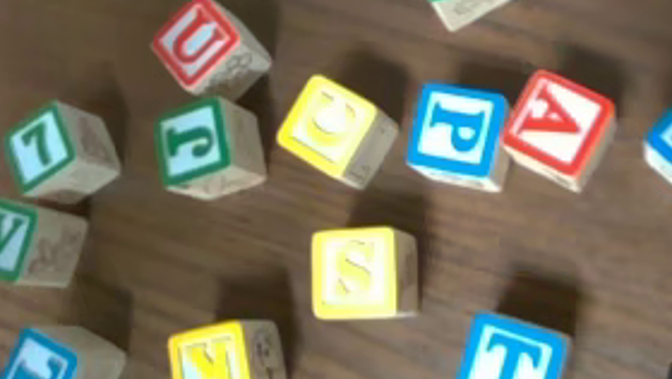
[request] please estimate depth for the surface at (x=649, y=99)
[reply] 273 mm
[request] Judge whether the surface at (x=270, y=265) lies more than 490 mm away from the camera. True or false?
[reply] False
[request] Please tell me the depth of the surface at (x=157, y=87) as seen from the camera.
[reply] 353 mm
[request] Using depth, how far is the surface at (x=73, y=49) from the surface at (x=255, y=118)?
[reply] 104 mm
